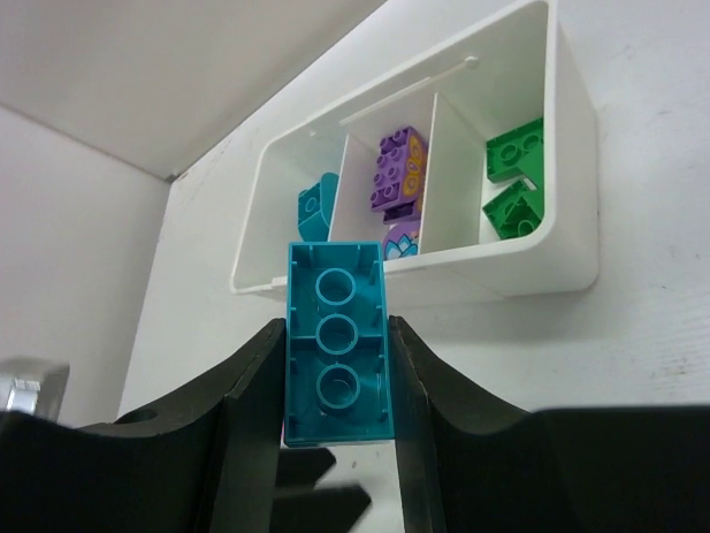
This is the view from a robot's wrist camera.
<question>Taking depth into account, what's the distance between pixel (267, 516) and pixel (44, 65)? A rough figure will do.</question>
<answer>798 millimetres</answer>
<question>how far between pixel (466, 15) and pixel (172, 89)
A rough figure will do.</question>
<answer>479 millimetres</answer>
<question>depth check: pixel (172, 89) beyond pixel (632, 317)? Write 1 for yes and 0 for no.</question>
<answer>1</answer>
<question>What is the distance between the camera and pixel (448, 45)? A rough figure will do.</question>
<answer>267 millimetres</answer>
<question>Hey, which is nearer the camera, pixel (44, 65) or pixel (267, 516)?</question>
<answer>pixel (267, 516)</answer>
